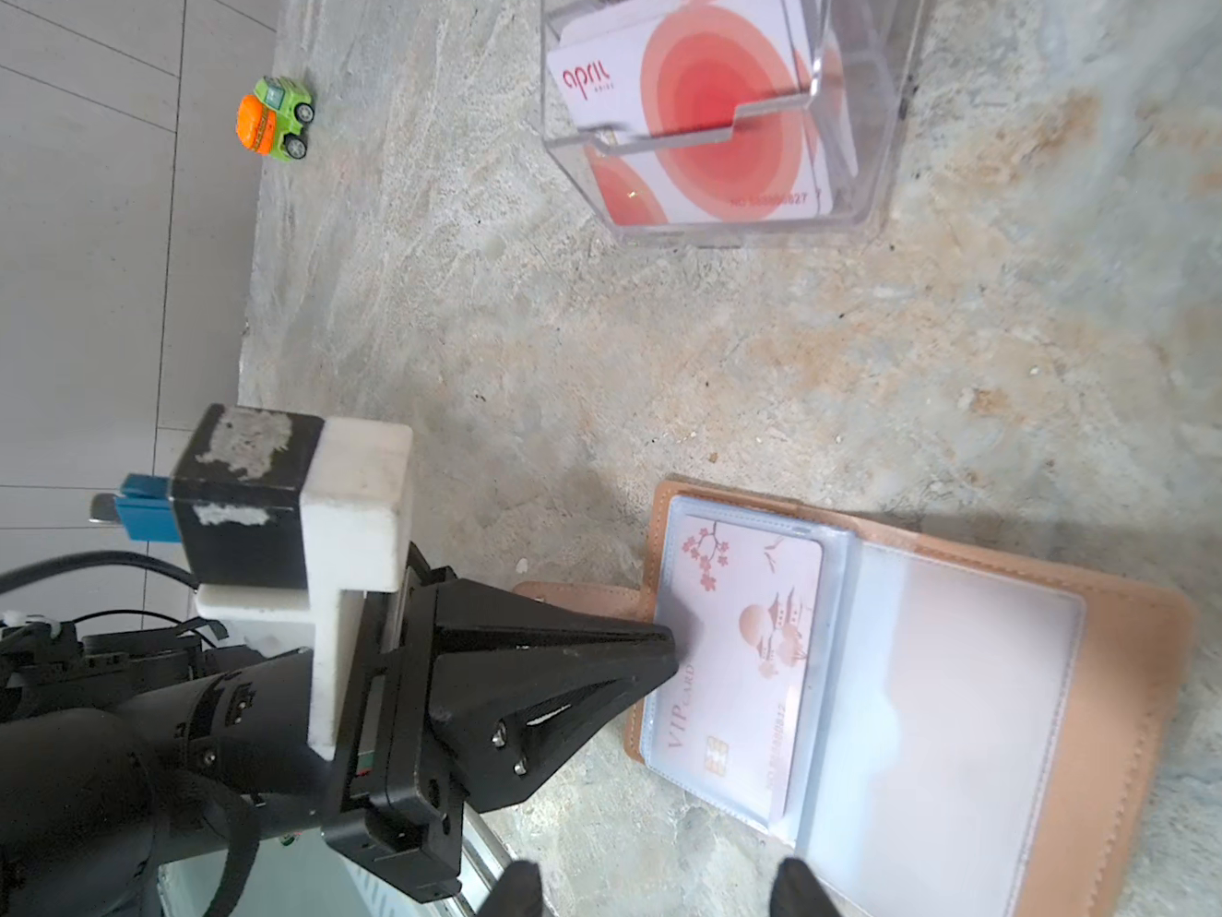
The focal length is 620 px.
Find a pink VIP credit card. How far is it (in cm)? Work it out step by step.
Position in the image: (740, 577)
Edges: (709, 798), (749, 528)
Apparent size = sqrt((749 - 709)^2 + (798 - 528)^2) = 273 px
Real size: about 8.9 cm
Depth = focal length * real size / apparent size = 620 * 8.9 / 273 = 20.2 cm
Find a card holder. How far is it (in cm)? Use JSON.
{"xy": [1028, 755], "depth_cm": 15.7}
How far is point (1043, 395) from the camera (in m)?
0.157
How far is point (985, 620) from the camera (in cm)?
16.4
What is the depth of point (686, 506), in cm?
22.6
